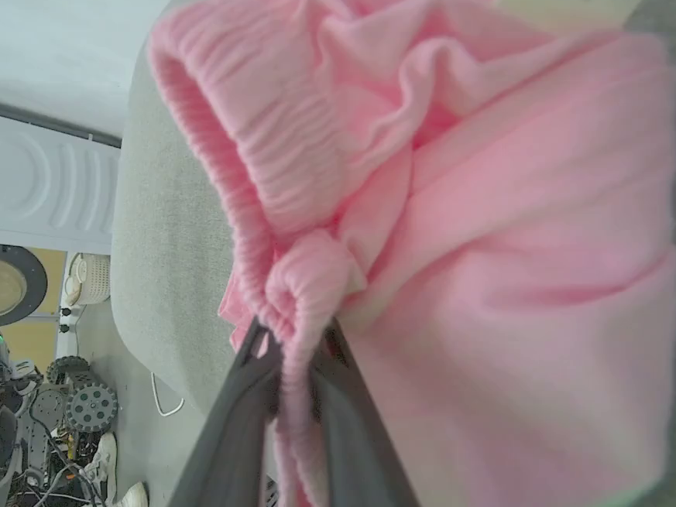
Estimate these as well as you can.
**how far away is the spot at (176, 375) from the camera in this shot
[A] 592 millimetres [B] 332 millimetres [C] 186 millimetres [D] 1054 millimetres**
[B] 332 millimetres

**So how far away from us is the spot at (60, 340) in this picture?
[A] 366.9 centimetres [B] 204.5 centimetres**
[B] 204.5 centimetres

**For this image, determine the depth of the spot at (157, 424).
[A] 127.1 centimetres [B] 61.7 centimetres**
[A] 127.1 centimetres

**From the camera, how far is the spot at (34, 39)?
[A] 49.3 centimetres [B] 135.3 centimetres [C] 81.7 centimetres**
[C] 81.7 centimetres

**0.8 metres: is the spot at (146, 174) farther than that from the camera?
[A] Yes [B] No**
[B] No

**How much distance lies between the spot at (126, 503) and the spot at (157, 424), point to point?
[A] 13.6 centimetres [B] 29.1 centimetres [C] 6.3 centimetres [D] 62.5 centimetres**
[B] 29.1 centimetres

